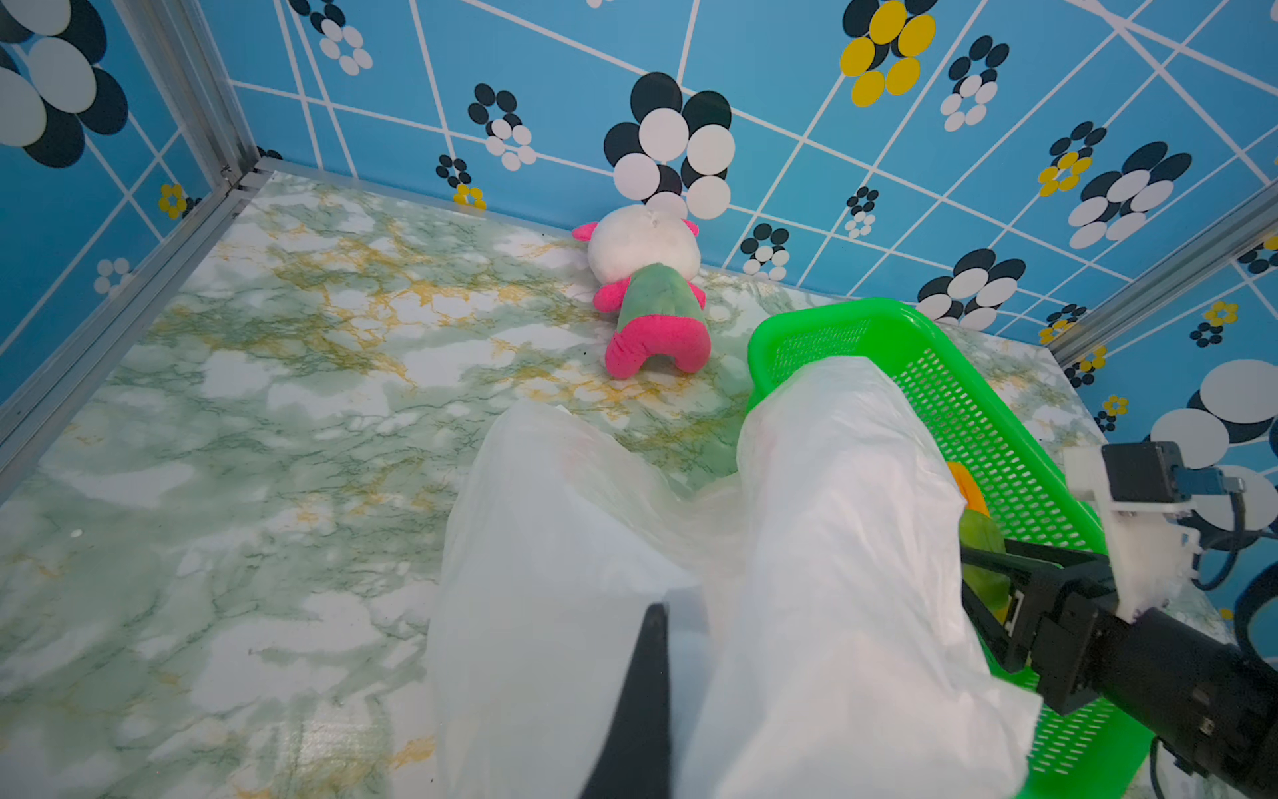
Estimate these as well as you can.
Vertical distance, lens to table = 36.5 cm
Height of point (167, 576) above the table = 0.0 cm
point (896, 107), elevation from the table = 21.9 cm
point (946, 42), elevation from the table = 28.1 cm
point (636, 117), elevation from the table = 13.2 cm
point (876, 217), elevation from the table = 10.4 cm
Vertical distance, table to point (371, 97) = 7.6 cm
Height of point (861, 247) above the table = 6.1 cm
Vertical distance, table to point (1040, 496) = 7.8 cm
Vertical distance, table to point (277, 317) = 0.0 cm
